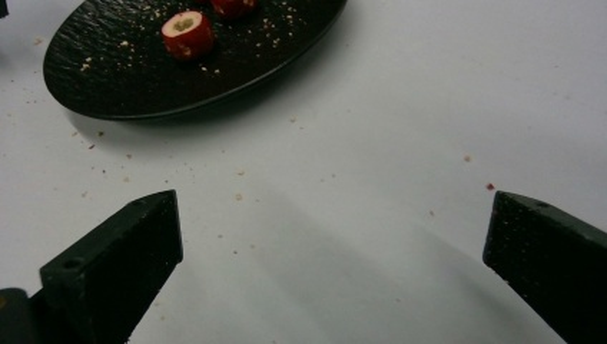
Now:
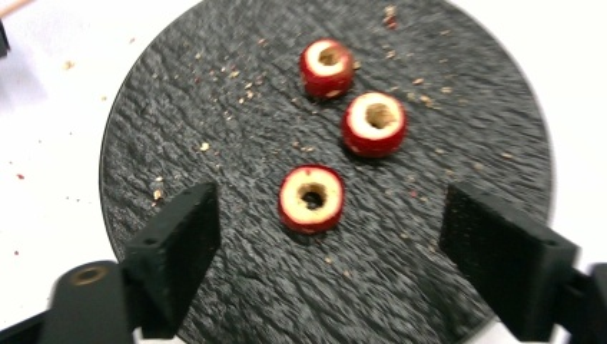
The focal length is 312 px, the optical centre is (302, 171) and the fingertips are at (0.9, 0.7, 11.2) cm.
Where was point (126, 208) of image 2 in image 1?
[66, 74]
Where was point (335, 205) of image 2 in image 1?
[198, 23]
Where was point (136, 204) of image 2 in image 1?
[71, 69]
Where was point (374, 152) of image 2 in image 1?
[235, 10]
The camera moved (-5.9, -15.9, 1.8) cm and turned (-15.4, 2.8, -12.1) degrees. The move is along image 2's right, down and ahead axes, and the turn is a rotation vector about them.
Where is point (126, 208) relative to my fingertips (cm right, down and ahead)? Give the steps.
Same point in image 1: (66, 74)
Lens distortion: small
Corrected for the turn = (66, 74) rotated by (15.4, -2.8, 12.1) degrees = (40, -99)
Shift in y = -99 - 208 = -307 px
Pixels from centre = -99 - 171 = -270 px
Depth = (focal length * move down - pixels from centre * move ahead) / shift = (312 * (-15.9) - (-270) * 1.8) / (-307) = (-4960.8 - (-486)) / (-307) = -4474.8 / (-307) = 14.6 cm
Right of the camera = (x - centre x) * depth / focal length = (126 - 302) * 14.6 / 312 = -8.2 cm
Down from the camera = (y - centre y) * depth / focal length = (208 - 171) * 14.6 / 312 = 1.7 cm
Offset = (right, down, depth) - fingertips = (-8.2, 1.7, 14.6) - (0.9, 0.7, 11.2) = (-9.1, 1.0, 3.4) cm
Between the fingers? no
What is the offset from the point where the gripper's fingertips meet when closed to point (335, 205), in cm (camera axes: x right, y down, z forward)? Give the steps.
Same point in image 1: (198, 23)
Lens distortion: small
Corrected for the turn = (198, 23) rotated by (15.4, -2.8, 12.1) degrees = (209, -128)
Shift in y = -128 - 205 = -333 px
Pixels from centre = -128 - 171 = -299 px
Depth = (focal length * move down - pixels from centre * move ahead) / shift = (312 * (-15.9) - (-299) * 1.8) / (-333) = (-4960.8 - (-538.2)) / (-333) = -4422.6 / (-333) = 13.3 cm
Right of the camera = (x - centre x) * depth / focal length = (335 - 302) * 13.3 / 312 = 1.4 cm
Down from the camera = (y - centre y) * depth / focal length = (205 - 171) * 13.3 / 312 = 1.4 cm
Offset = (right, down, depth) - fingertips = (1.4, 1.4, 13.3) - (0.9, 0.7, 11.2) = (0.5, 0.7, 2.1) cm
Between the fingers? no
